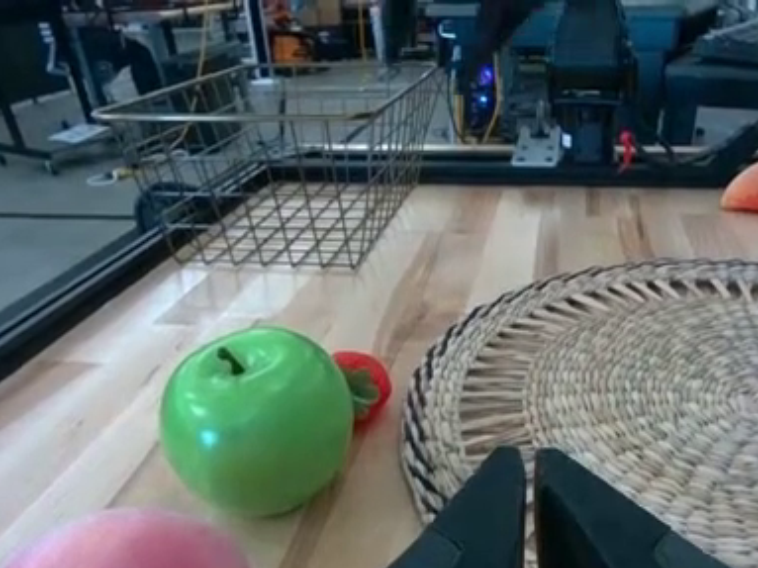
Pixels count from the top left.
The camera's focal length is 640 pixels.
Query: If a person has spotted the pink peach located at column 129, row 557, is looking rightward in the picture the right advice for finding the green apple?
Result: Yes
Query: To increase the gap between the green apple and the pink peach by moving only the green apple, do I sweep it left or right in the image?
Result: Right
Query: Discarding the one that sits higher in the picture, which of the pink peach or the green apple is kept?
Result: The pink peach
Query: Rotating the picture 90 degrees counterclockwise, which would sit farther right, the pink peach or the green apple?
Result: The pink peach
